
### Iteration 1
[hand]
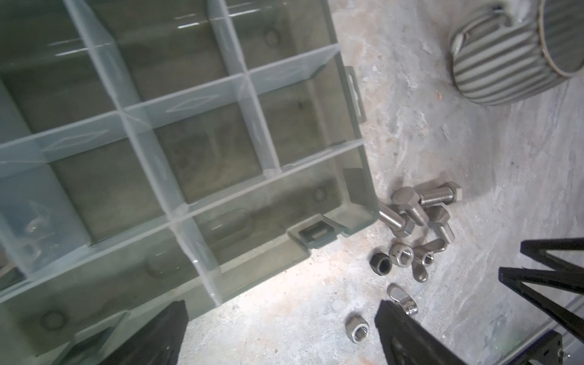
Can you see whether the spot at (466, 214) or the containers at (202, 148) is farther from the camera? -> spot at (466, 214)
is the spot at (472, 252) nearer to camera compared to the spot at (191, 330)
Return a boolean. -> false
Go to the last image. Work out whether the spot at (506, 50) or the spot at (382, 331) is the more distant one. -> spot at (506, 50)
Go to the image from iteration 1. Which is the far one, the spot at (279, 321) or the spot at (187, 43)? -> spot at (279, 321)

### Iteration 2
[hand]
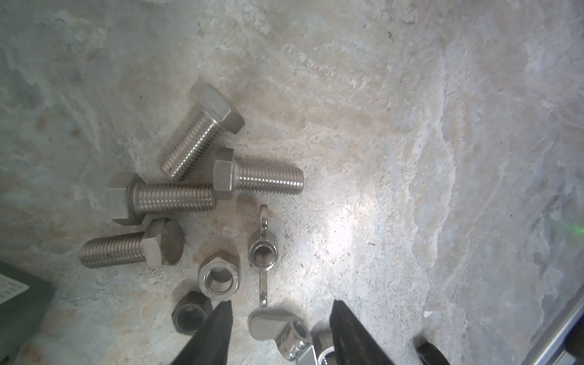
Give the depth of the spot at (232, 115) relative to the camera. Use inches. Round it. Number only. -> 4
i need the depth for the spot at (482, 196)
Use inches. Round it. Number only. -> 6

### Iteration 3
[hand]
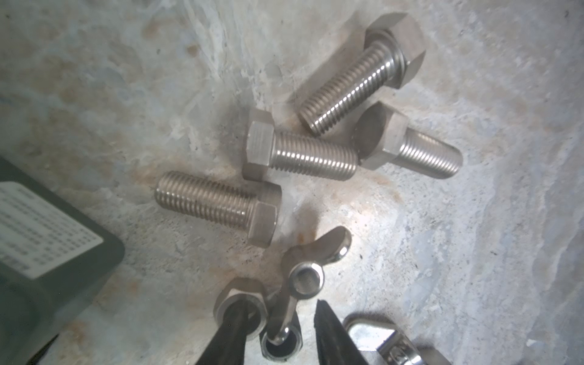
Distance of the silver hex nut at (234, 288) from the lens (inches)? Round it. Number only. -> 4
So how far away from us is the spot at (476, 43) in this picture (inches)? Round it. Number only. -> 4

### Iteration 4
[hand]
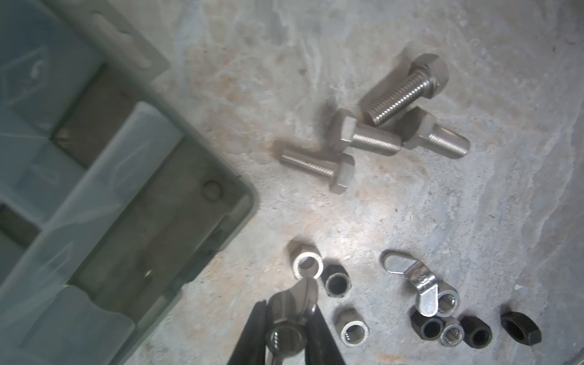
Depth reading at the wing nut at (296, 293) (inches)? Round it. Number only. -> 4
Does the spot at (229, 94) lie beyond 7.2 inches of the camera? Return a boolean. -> false
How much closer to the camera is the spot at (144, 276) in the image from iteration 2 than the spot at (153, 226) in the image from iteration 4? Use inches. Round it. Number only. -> 1

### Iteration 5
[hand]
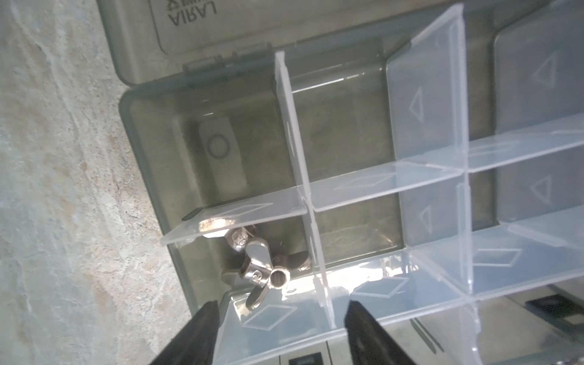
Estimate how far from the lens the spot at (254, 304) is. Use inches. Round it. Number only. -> 6
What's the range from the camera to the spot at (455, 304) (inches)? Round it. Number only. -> 4
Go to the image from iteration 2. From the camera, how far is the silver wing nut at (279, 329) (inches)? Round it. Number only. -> 6

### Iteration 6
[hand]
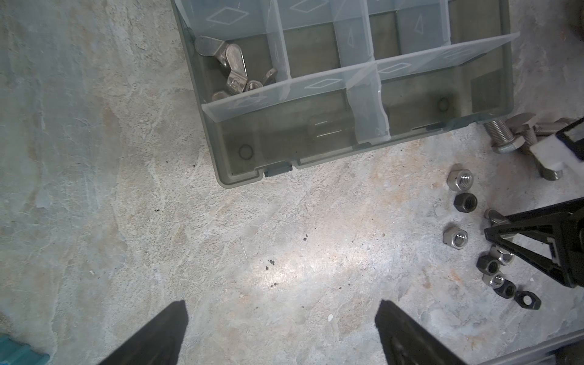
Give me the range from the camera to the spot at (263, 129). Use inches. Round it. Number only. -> 9
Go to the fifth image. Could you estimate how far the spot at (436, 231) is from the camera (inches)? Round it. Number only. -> 5
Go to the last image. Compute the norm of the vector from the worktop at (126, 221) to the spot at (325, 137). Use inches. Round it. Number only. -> 9
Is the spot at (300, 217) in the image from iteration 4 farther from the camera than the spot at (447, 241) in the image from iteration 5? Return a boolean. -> true
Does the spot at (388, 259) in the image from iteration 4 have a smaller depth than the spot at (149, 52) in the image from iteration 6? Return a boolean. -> true
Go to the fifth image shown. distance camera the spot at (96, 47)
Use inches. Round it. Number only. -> 5
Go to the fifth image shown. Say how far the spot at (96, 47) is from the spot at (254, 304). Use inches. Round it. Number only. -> 7
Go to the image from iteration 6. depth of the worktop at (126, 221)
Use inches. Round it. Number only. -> 8
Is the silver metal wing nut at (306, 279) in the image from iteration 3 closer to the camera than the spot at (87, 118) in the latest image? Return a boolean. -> true
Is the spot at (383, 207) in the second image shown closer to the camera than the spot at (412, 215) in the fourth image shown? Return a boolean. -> true
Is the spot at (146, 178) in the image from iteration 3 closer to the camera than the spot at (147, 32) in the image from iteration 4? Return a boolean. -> true
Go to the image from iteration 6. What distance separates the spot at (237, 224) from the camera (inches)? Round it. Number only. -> 9
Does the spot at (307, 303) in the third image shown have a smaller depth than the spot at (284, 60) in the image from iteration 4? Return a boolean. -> true
